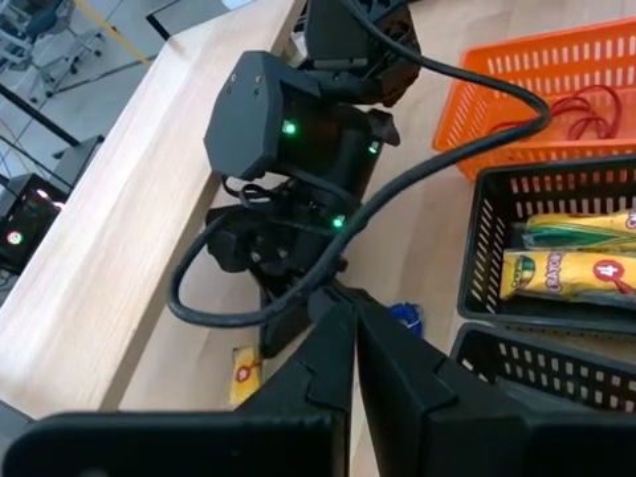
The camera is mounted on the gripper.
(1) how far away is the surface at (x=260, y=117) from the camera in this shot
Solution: Maybe 24.0cm.
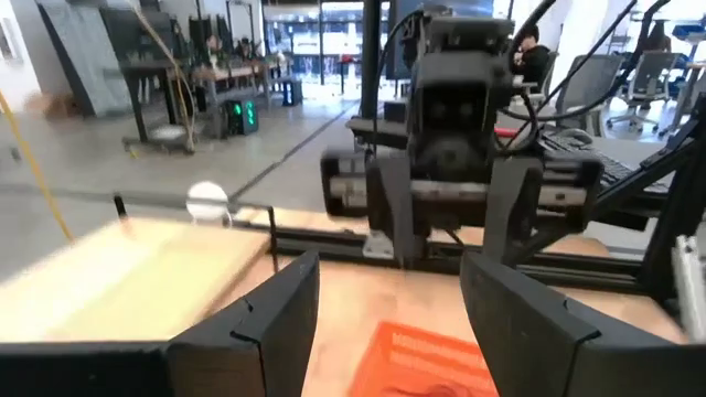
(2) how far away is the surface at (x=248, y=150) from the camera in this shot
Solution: Maybe 391.4cm.
